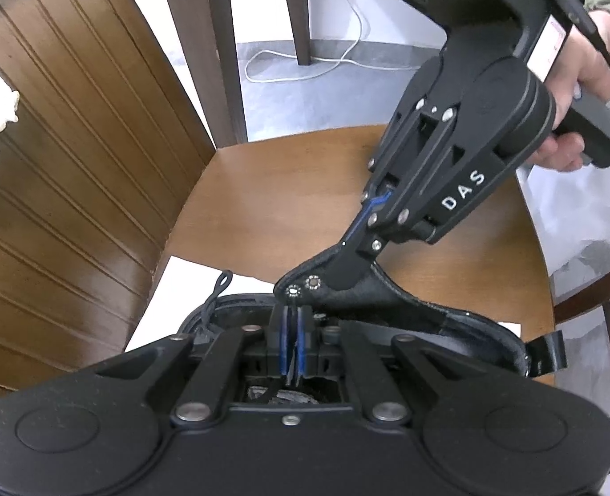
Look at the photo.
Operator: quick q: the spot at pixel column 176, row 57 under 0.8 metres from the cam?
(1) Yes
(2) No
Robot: 2
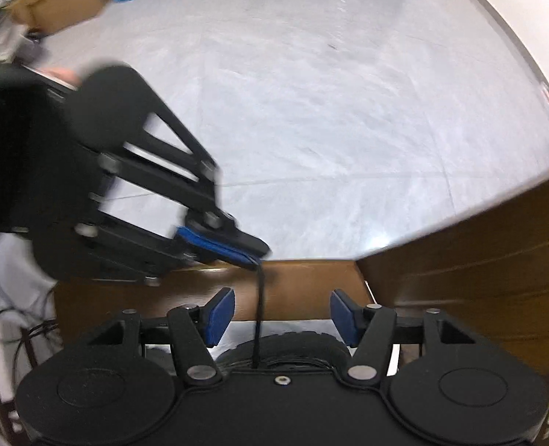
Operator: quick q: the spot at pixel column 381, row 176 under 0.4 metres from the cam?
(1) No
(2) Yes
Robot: 1
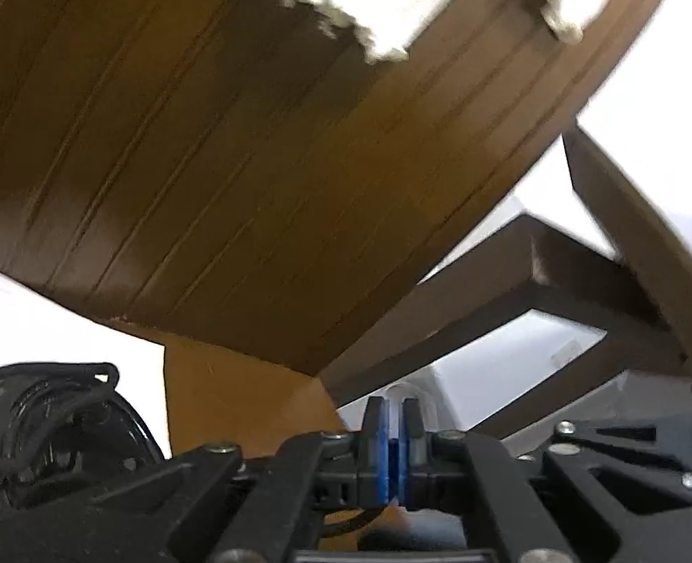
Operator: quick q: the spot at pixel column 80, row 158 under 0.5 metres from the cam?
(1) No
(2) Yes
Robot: 2
